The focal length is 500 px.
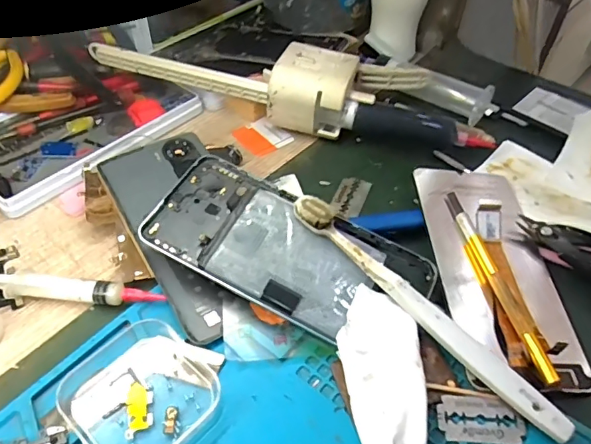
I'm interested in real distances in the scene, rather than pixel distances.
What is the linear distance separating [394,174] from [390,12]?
0.177 metres

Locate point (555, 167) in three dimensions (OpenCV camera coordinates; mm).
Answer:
(198, -41, 378)

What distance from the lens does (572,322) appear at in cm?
28.8

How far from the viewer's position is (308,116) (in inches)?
15.09

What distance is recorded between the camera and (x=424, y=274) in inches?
11.86

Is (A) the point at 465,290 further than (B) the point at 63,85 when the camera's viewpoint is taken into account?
No

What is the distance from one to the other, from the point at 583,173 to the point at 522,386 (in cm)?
19.3

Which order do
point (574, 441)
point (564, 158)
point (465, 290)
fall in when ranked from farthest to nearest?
point (564, 158) > point (465, 290) > point (574, 441)

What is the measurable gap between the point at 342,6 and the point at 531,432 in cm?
39.3

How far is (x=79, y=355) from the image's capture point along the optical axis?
0.868 feet

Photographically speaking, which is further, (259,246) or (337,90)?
(337,90)

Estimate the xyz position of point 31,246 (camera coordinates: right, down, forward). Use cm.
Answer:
(-17.3, 1.6, 32.5)

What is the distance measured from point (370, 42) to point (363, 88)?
3.20 inches

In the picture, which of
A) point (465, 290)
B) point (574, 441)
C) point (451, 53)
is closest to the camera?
point (574, 441)

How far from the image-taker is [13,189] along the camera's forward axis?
354 mm

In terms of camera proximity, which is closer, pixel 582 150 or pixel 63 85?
pixel 582 150

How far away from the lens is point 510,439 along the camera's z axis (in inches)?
9.60

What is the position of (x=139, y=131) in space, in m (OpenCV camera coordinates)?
(-0.124, -0.071, 0.392)

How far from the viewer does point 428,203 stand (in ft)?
1.101

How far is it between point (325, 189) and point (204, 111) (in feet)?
0.456

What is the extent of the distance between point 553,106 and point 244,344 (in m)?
0.351

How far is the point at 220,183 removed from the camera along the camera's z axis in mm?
321

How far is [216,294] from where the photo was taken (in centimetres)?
29.2
